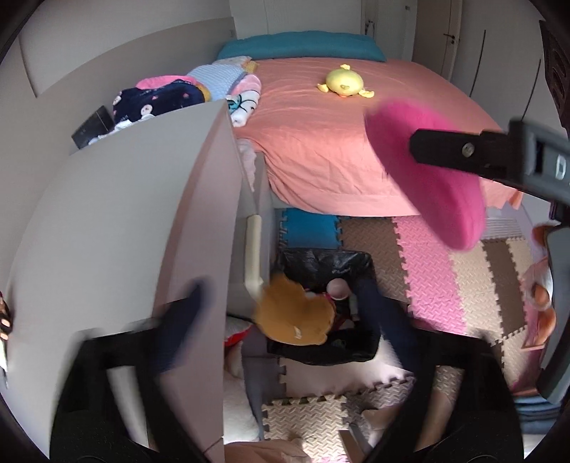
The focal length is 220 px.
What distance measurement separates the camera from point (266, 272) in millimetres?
613

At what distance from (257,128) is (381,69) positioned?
119.4cm

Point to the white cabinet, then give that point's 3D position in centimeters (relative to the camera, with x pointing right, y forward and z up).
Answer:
[135, 221], at (-14.7, 17.8, 0.7)

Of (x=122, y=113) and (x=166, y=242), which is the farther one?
(x=122, y=113)

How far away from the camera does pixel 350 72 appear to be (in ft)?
2.64

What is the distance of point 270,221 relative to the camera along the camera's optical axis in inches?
31.73

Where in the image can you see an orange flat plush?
(296, 315)

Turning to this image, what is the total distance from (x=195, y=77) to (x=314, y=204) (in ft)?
2.55

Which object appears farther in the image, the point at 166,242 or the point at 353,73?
the point at 353,73

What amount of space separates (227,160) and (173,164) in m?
0.12

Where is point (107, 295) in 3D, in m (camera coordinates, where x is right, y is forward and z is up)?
(-0.154, 0.136, -0.058)

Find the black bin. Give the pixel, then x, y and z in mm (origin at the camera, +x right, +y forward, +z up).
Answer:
[360,351], at (209, 523, -346)

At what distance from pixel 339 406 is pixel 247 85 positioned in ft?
4.43

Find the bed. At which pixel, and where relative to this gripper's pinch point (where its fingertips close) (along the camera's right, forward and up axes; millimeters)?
[338, 153], offset (184, 589, 294)

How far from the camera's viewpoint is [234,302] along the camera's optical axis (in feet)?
1.94

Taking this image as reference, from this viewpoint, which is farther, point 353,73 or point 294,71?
point 294,71

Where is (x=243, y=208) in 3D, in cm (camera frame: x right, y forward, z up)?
(-10.3, 52.5, 4.8)

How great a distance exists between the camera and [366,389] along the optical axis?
614 millimetres

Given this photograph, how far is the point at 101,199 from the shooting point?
0.676 ft

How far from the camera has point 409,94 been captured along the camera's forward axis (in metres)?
0.88

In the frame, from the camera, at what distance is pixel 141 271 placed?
148 mm
